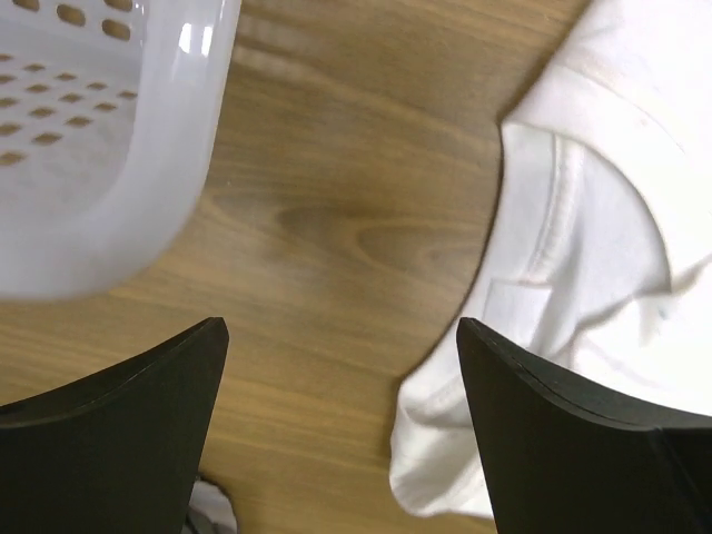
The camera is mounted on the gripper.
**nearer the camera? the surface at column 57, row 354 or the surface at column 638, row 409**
the surface at column 638, row 409

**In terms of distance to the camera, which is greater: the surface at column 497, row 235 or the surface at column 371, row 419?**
the surface at column 371, row 419

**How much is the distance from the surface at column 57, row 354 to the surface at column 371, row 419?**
16.3 centimetres

